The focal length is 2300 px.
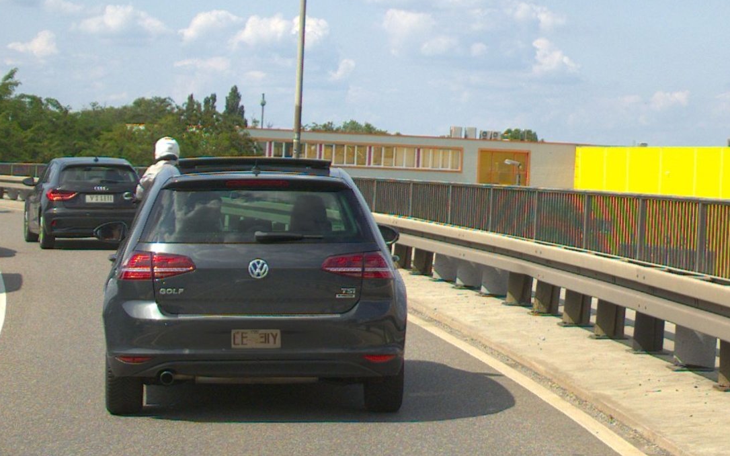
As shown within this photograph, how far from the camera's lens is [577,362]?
625 inches

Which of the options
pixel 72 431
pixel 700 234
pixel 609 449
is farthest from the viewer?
pixel 700 234

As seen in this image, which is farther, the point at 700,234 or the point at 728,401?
the point at 700,234

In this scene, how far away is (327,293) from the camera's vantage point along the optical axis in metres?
12.3

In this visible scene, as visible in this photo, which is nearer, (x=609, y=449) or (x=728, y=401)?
(x=609, y=449)

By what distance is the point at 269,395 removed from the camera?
1241 cm

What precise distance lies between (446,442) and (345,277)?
1036 millimetres

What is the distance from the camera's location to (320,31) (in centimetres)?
4913

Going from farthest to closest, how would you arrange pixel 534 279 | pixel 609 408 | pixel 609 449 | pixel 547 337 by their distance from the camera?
pixel 534 279, pixel 547 337, pixel 609 408, pixel 609 449

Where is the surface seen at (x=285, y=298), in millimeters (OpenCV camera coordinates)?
(-422, 372, 12232)

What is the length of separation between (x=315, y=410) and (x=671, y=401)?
6.80 ft

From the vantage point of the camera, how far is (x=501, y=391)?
14652mm

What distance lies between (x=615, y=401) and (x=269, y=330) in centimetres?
266

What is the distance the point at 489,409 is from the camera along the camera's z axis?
13589mm

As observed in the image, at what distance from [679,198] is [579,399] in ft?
42.6

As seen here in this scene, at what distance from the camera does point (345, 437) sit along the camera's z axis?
12.3 meters

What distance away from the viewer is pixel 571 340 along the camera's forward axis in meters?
17.6

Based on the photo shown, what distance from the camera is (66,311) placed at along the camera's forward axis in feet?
68.9

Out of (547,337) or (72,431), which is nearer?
(72,431)

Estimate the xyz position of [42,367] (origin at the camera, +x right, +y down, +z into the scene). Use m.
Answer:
(-2.24, 0.97, 16.17)

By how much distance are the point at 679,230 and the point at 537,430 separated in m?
14.8

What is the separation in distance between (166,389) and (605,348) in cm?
526

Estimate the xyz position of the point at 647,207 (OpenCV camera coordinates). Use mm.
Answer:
(3482, -253, 28244)
